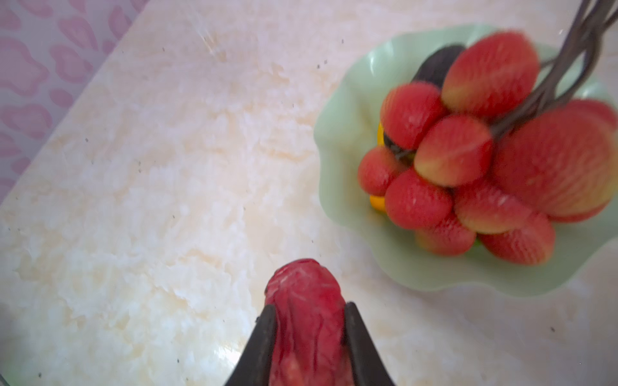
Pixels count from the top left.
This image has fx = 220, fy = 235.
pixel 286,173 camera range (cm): 26.6
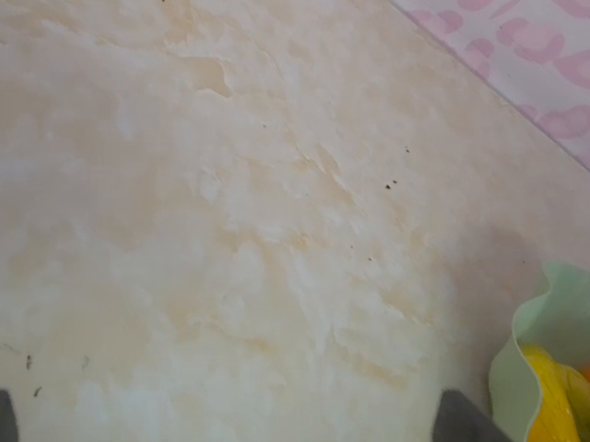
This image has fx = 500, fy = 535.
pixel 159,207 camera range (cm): 28.7
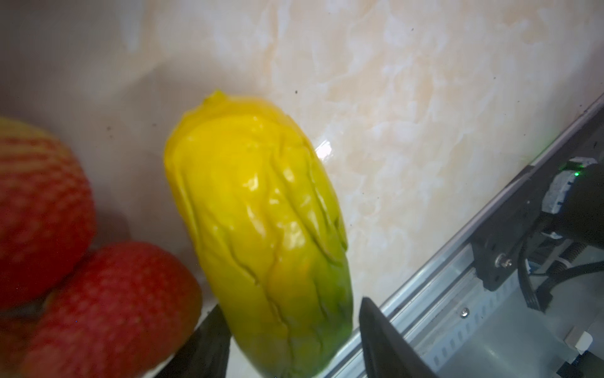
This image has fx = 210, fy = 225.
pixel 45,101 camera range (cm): 6.5
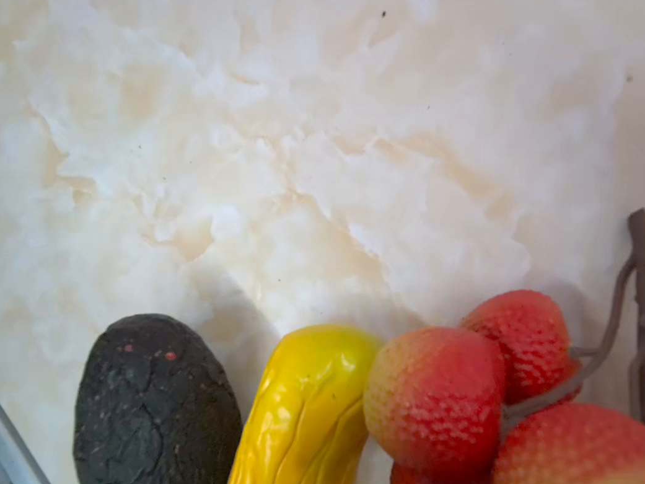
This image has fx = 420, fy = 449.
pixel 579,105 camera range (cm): 15.6
